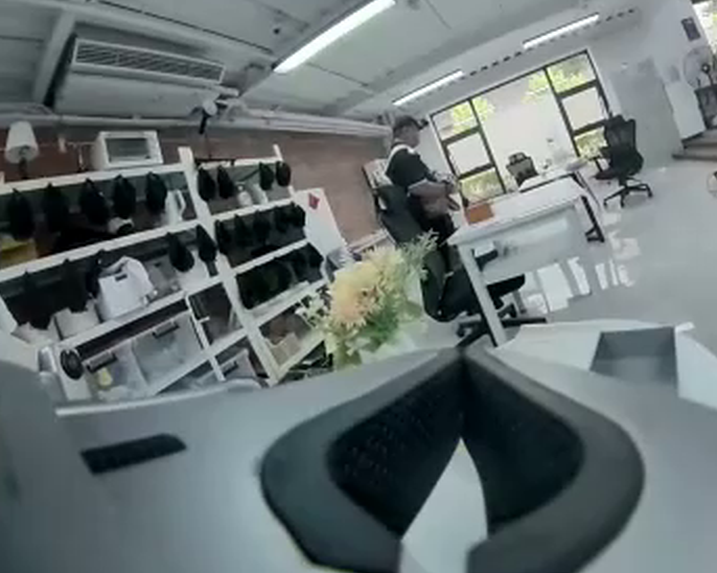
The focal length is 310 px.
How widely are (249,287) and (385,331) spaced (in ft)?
7.713

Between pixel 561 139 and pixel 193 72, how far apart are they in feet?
14.646

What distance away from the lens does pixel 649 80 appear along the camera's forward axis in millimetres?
2539

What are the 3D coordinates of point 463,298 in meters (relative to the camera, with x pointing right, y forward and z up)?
(0.541, 1.631, -0.077)

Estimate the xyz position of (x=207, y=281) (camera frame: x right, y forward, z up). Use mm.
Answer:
(-1068, 2320, 2)

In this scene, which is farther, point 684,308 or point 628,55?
point 628,55

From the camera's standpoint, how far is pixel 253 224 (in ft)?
8.866

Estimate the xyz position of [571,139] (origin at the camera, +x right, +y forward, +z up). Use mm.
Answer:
(2942, 3364, 1986)

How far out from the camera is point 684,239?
1.511 m

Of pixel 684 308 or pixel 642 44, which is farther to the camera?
pixel 642 44

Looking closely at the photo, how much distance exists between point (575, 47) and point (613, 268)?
11.515 ft

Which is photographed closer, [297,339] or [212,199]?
[212,199]

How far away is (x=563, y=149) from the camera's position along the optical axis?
3.468 meters

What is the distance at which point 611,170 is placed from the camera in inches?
106.60

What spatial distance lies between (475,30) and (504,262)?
356.9 centimetres

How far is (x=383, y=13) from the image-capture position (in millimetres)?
2343

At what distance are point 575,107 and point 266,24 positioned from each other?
4.062 metres

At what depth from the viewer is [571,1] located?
84.16 inches

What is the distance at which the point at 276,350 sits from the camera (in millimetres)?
2679

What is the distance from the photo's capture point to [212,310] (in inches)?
99.44

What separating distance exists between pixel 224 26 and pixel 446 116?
3198 millimetres

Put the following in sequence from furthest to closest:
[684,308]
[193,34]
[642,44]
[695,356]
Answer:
[642,44] > [193,34] > [684,308] > [695,356]

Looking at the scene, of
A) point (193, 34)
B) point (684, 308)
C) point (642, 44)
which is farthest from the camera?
point (642, 44)
